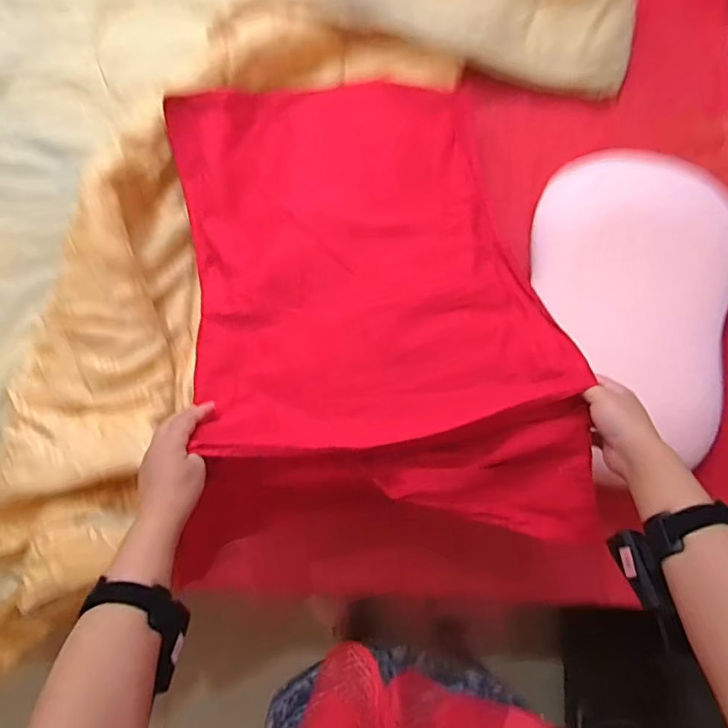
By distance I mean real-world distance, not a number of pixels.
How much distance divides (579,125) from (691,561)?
0.779 metres

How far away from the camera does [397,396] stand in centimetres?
64.9

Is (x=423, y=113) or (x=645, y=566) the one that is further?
(x=423, y=113)

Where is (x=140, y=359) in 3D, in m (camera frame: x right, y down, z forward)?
(-0.324, -0.008, 0.780)

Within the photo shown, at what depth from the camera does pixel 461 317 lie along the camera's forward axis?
678 millimetres

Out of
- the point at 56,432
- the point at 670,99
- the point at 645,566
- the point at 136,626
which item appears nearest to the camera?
the point at 136,626

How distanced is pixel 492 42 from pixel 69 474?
0.954 meters

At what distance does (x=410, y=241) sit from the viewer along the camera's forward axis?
73.5 centimetres

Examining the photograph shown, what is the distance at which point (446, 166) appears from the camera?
0.804 metres

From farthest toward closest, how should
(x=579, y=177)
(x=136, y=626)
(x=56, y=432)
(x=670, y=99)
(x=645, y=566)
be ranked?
(x=670, y=99) → (x=579, y=177) → (x=56, y=432) → (x=645, y=566) → (x=136, y=626)

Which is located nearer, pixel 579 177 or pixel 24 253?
pixel 579 177

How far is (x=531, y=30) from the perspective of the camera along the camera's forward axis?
0.924 meters

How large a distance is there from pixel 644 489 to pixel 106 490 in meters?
0.647

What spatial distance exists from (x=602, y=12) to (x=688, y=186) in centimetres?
36.9

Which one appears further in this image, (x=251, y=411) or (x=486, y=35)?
(x=486, y=35)

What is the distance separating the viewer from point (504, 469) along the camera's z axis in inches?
23.83

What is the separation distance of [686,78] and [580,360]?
2.278 ft

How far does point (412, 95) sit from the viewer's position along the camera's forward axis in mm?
882

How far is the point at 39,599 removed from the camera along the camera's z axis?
67.7 centimetres

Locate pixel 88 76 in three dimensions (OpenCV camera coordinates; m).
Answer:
(-0.495, -0.516, 0.947)

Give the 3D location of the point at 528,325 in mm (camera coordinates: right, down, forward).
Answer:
(198, -48, 654)

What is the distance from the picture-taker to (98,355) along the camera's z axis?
0.770m

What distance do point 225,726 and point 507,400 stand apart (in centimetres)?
113.5
